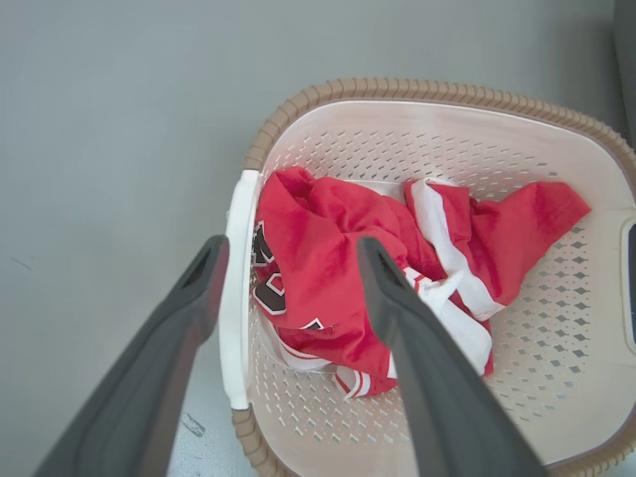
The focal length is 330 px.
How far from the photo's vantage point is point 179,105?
0.261 metres

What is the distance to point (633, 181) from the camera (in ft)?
0.701

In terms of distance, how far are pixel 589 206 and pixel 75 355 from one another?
39.2 cm

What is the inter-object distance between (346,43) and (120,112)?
207 mm

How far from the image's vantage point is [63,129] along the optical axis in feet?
0.784

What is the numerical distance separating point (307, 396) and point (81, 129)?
10.73 inches

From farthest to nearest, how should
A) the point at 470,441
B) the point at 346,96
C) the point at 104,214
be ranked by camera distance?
the point at 104,214 > the point at 346,96 > the point at 470,441

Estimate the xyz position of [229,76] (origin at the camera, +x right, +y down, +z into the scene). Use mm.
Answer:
(-77, -141, 270)

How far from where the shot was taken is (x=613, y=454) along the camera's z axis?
0.604ft

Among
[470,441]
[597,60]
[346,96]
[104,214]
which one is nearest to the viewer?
[470,441]

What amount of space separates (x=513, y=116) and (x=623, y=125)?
0.784 ft

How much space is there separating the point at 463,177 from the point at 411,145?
0.060m

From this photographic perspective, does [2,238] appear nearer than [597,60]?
Yes

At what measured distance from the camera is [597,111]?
0.355m

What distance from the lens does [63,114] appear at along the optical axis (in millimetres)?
239

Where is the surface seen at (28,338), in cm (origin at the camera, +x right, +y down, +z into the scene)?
(-22.6, 8.0, 22.7)

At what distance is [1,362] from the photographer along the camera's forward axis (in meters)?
0.222

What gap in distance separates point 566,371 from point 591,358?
0.059 ft

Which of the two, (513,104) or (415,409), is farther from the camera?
(513,104)

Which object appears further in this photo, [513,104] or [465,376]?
[513,104]

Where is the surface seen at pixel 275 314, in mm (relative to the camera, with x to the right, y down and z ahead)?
(-25, 45, 193)

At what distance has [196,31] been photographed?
10.25 inches

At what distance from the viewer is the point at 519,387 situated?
254 millimetres
